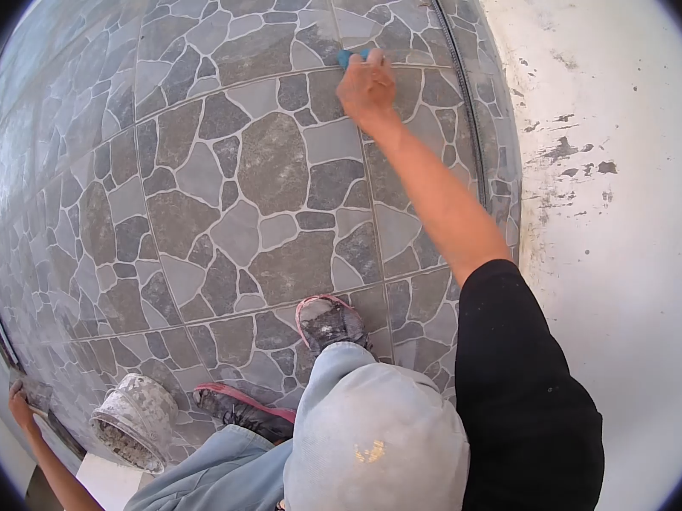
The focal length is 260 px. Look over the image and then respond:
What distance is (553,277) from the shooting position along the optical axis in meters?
0.43

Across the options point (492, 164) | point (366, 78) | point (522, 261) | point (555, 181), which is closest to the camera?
point (366, 78)

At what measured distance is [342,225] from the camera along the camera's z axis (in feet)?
1.47

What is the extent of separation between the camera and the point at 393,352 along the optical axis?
0.54 meters

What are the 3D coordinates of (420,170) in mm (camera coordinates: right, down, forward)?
(96, -103, 296)

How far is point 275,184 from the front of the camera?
41.1cm

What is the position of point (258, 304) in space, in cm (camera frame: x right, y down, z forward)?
(-15.0, 8.9, 46.0)

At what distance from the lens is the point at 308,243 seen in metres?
0.45

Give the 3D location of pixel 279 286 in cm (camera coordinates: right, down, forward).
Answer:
(-11.0, 5.6, 45.7)

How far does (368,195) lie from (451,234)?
0.20 metres

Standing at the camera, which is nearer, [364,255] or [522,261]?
[364,255]

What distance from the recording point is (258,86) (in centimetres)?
36.2

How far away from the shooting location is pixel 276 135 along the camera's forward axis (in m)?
0.39

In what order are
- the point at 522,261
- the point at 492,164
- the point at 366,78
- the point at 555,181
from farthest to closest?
the point at 522,261 → the point at 492,164 → the point at 555,181 → the point at 366,78

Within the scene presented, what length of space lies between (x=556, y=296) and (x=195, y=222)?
2.408 ft

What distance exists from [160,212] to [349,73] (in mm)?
390

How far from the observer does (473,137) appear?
1.434 feet

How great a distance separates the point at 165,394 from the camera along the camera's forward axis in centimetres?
46.4

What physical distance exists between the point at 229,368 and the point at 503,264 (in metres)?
0.53

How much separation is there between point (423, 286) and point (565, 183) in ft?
1.20

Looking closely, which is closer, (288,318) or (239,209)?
(239,209)

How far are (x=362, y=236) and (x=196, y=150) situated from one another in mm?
329
